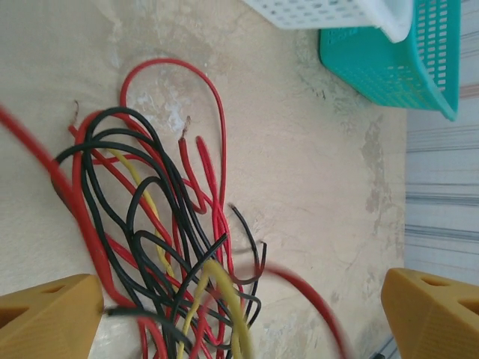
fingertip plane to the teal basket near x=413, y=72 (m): 0.214
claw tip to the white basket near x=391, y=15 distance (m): 0.210
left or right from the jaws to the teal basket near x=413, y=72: right
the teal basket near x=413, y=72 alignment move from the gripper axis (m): 0.161 right; 0.042 up
